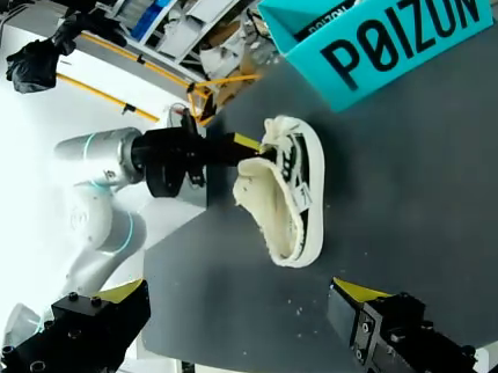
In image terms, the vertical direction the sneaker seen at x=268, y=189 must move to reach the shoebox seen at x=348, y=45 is up.
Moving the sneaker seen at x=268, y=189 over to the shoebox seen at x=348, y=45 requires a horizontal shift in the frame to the right.
